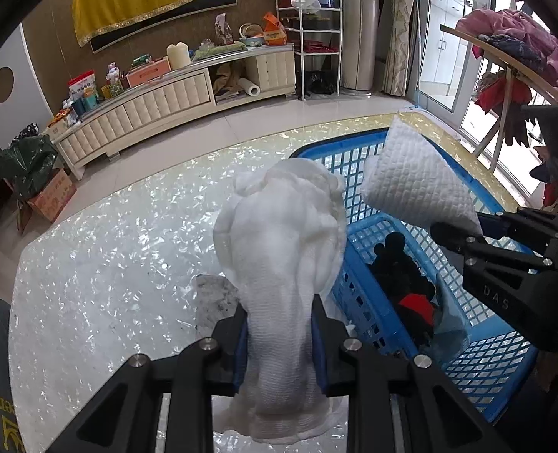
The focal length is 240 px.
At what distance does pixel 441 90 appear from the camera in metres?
1.603

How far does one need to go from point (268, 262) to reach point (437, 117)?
202.6 centimetres

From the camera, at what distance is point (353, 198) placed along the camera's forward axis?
25.7 centimetres

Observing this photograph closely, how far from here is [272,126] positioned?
1255 millimetres

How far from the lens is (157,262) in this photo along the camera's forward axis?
285 millimetres

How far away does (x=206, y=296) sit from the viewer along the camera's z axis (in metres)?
0.242

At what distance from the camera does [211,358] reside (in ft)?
0.225

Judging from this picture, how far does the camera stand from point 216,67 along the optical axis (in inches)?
50.29

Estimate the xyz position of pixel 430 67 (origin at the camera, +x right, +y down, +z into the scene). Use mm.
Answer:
(1332, -1437, 1405)

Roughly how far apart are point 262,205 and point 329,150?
11.9 centimetres

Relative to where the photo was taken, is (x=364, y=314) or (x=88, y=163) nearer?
(x=364, y=314)

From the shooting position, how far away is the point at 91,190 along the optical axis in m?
1.067

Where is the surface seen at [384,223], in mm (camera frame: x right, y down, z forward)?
(142, -6, 297)

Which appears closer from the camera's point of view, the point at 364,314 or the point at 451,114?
the point at 364,314

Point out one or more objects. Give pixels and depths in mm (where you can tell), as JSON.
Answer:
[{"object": "table", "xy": [114, 256], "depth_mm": 294}, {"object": "white crumpled cloth", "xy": [283, 226], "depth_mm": 109}, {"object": "blue basket", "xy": [479, 367]}]

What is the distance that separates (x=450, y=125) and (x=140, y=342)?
2.070 m

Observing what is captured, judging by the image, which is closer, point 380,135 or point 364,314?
point 364,314

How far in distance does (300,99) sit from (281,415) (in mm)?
1707
